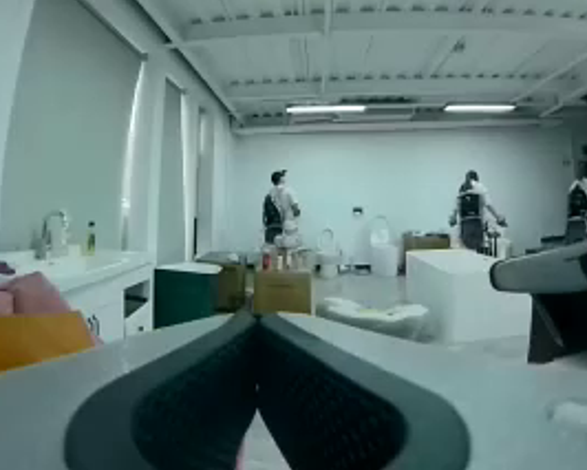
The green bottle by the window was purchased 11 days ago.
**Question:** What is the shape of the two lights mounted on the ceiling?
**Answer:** The ceiling lights are long, narrow rectangles.

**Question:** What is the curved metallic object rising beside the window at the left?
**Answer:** A faucet.

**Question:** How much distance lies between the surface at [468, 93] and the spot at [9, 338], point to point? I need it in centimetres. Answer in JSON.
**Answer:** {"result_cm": 564}

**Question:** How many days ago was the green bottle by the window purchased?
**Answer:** 11 days ago.

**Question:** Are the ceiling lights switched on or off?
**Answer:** The ceiling lights are switched on.

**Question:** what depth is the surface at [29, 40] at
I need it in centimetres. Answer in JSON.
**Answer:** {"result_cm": 133}

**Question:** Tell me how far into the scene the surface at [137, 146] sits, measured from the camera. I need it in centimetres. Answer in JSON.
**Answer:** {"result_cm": 281}

